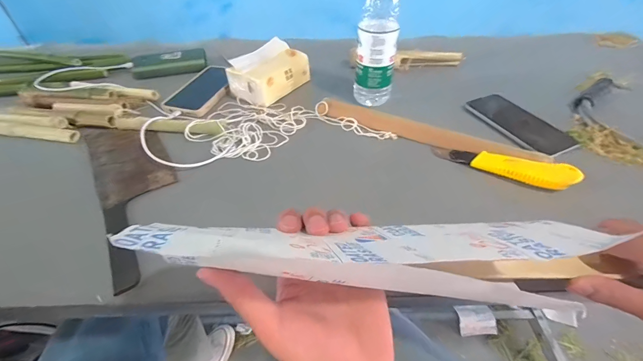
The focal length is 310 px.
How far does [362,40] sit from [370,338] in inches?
16.67

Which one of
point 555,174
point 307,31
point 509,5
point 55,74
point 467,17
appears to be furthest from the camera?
point 467,17

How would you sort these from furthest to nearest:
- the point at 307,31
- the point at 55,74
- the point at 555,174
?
the point at 307,31, the point at 55,74, the point at 555,174

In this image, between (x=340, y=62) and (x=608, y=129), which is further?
(x=340, y=62)

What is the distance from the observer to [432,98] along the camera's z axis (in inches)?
28.27

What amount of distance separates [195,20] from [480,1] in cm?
157.8

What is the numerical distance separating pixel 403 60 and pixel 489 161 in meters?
0.328

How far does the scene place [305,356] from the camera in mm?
199

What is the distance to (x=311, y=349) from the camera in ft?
0.661

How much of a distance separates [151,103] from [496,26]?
1.995m

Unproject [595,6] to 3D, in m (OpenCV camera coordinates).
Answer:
(1.253, -0.795, 1.418)

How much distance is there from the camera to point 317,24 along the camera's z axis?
116.2 cm

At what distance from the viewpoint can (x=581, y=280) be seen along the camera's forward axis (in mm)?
258

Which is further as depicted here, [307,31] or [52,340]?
[307,31]

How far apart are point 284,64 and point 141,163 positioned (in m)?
0.285

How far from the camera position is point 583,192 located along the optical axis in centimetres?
41.0

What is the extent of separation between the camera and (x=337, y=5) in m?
1.107

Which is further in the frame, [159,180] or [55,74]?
[55,74]

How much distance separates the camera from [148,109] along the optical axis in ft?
1.820

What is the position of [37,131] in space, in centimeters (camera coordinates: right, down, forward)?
(-44.5, -7.6, 48.5)

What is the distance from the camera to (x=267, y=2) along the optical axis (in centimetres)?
113.1

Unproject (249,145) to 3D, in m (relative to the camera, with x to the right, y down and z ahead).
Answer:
(-0.107, -0.052, 0.464)

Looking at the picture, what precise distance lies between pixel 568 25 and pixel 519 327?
4.888ft
